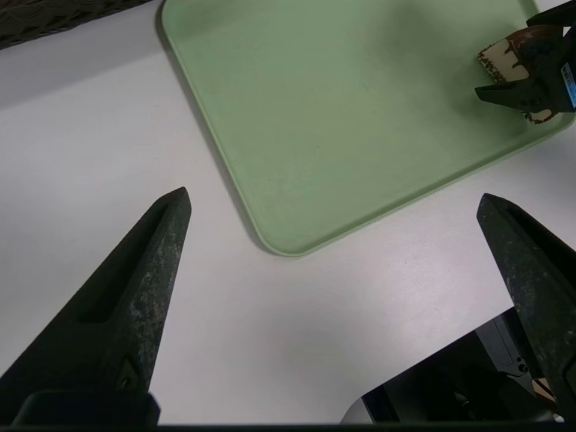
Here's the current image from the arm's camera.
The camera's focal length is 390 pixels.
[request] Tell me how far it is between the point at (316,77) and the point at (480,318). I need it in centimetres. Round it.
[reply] ~29 cm
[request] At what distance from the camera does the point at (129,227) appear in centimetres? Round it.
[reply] Roughly 34 cm.
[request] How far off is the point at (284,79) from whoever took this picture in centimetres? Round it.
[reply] Close to 37 cm.
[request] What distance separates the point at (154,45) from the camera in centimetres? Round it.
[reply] Its depth is about 36 cm.
